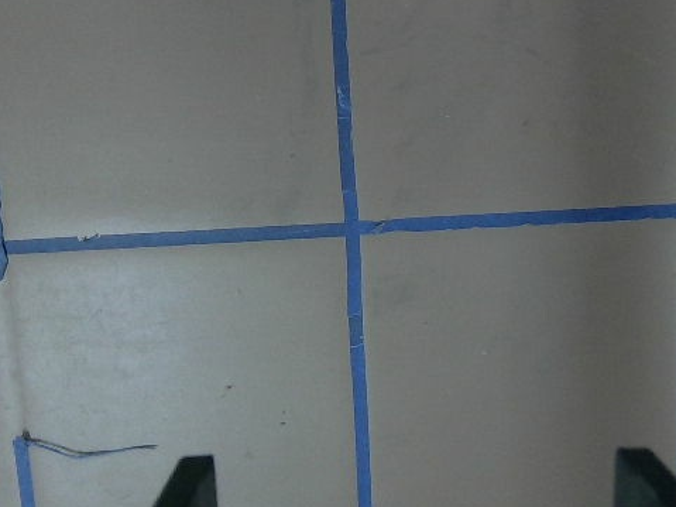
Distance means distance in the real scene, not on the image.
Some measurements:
line length pixel [541, 332] to pixel [98, 280]:
0.318 m
distance from pixel [549, 167] to pixel [525, 230]:
0.047 m
pixel [525, 230] depth (from camera):
0.459 m
pixel [549, 167] depth estimate:
0.451 m
d(pixel [333, 321], pixel [359, 432]):
0.086 m
